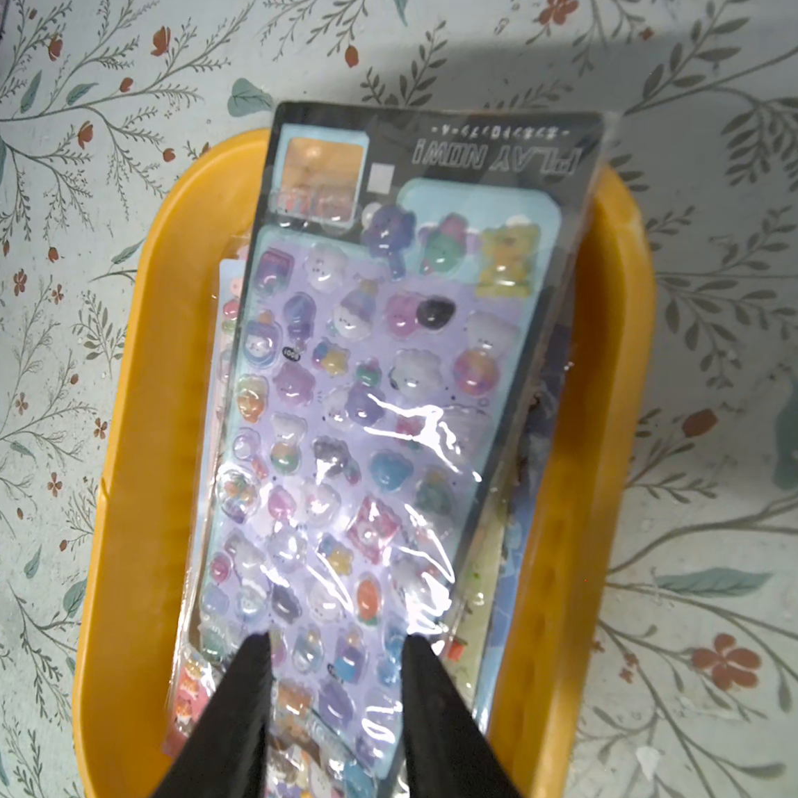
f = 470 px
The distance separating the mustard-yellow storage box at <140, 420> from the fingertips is twelve centimetres.
